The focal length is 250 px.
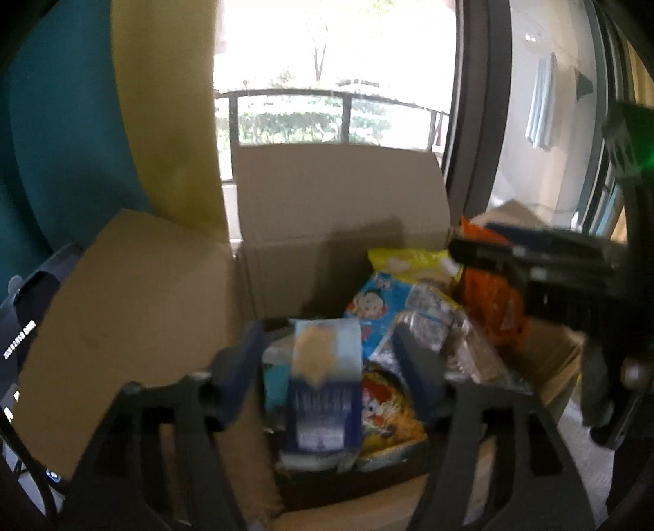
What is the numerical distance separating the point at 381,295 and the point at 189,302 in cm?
17.1

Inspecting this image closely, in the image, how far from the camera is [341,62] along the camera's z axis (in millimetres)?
1267

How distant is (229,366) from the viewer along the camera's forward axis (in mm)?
79

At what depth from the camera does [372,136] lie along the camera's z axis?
1649mm

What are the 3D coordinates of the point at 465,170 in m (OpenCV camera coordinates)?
(0.207, -0.139, 0.309)

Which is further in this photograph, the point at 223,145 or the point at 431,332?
the point at 223,145

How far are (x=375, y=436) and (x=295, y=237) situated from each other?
0.657ft

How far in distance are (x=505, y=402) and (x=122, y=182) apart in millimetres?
267

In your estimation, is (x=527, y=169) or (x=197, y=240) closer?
(x=197, y=240)

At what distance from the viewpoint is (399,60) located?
1.310 metres

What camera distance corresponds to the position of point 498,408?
0.173 feet

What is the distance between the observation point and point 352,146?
0.280 metres

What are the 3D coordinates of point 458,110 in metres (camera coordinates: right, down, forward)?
(0.199, -0.230, 0.283)

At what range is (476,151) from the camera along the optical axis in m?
0.281

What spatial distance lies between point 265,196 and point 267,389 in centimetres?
18.5

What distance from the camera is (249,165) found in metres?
0.248

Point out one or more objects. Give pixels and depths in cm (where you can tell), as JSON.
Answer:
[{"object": "blue-and-white snack packet", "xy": [325, 392]}, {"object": "open cardboard box", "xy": [339, 196], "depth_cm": 27.1}, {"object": "yellow-red cartoon bag", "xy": [387, 408], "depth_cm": 16.9}, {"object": "clear-wrapped pack", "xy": [445, 348]}]

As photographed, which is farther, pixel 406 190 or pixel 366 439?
pixel 406 190
